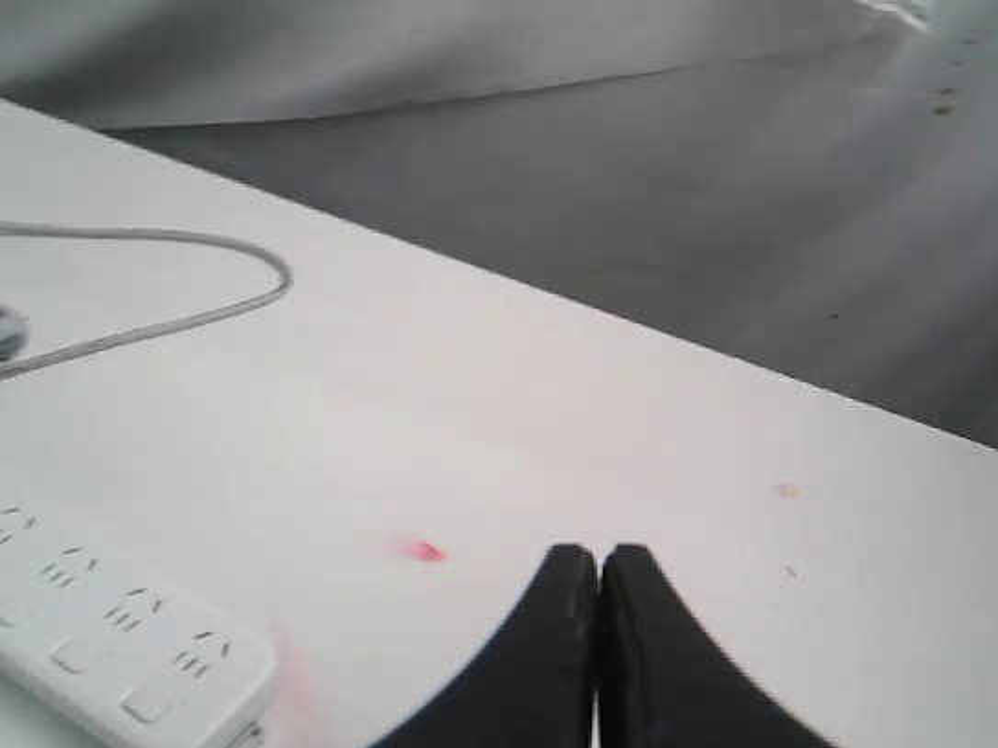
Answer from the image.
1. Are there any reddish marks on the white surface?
Yes, there are reddish marks on the white surface.
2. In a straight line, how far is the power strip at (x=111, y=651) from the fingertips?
14.7 in.
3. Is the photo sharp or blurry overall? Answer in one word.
Blurry
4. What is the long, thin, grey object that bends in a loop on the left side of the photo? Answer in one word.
Cable
